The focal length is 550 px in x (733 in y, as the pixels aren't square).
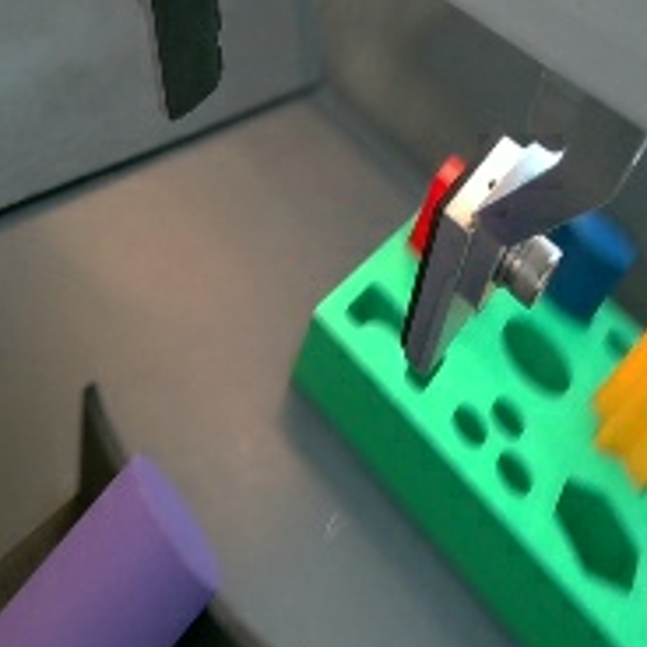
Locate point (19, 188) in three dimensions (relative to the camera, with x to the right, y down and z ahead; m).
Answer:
(-0.211, -0.070, 0.359)

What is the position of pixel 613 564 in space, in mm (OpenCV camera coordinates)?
(174, 109, 350)

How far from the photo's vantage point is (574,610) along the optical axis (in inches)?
12.02

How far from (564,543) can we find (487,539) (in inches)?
1.61

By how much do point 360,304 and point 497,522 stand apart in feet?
0.439

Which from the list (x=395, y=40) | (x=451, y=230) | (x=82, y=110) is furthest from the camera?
(x=395, y=40)

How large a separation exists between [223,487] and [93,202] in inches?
7.74

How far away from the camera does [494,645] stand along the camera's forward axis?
328 mm

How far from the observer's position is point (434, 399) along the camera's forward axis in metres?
0.342

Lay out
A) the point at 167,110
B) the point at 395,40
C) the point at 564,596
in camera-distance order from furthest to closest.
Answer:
the point at 395,40, the point at 564,596, the point at 167,110

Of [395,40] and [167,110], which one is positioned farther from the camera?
[395,40]

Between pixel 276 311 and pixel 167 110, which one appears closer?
pixel 167 110

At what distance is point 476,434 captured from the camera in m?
0.353

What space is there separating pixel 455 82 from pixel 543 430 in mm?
289

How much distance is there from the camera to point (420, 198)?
557 mm

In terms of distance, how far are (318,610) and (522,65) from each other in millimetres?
403

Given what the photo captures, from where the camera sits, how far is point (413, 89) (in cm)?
56.3

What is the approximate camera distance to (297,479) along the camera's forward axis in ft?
1.105

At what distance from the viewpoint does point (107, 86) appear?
1.352ft

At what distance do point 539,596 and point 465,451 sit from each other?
0.068 meters

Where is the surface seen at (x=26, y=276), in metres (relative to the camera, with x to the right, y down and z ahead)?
(-0.193, -0.023, 0.338)

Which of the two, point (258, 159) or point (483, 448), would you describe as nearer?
point (483, 448)

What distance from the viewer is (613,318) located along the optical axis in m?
0.466
